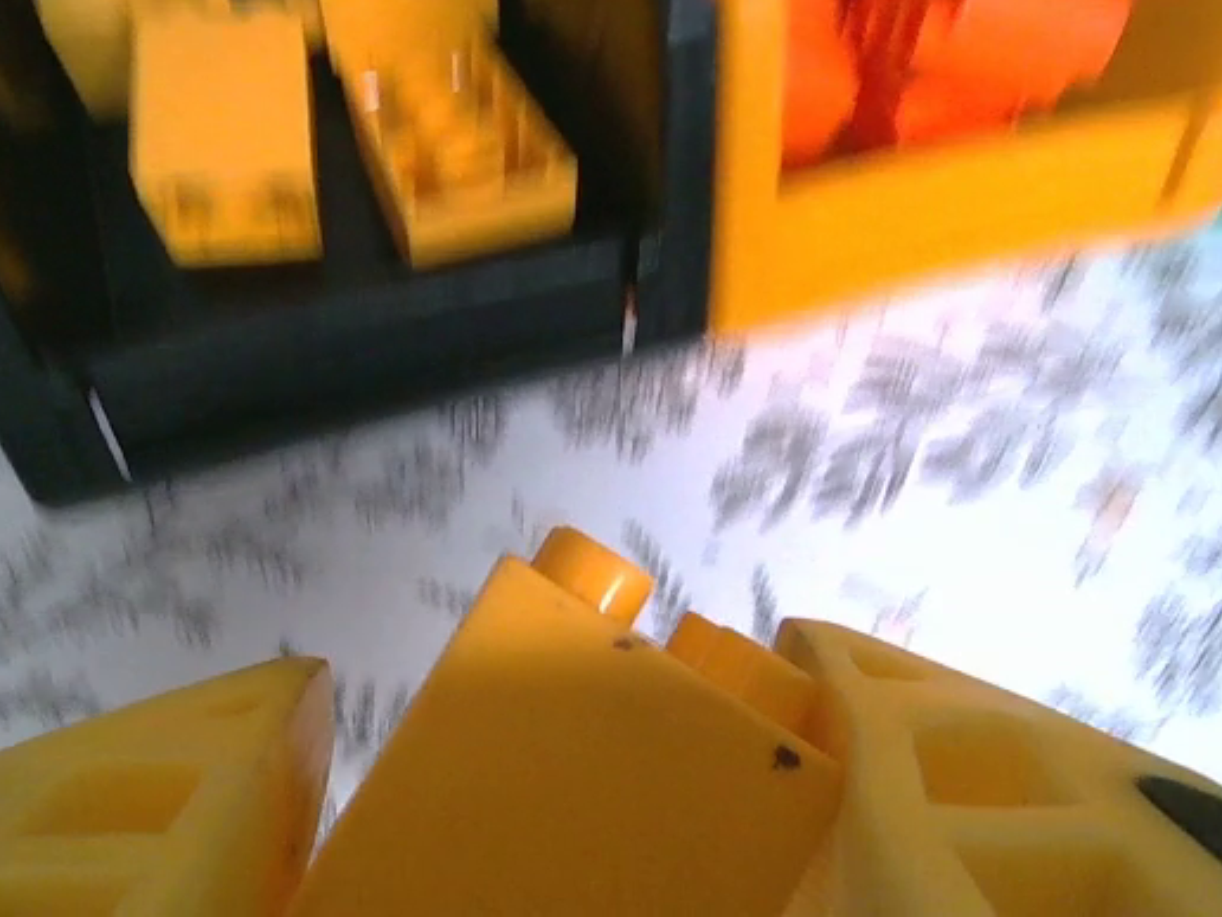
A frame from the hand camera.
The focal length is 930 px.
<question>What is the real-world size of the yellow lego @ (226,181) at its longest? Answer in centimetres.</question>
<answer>5.0 cm</answer>
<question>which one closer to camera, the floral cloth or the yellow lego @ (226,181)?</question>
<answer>the yellow lego</answer>
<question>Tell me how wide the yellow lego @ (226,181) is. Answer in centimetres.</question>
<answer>3.1 cm</answer>
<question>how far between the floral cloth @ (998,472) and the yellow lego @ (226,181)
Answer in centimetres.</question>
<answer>17.4 cm</answer>
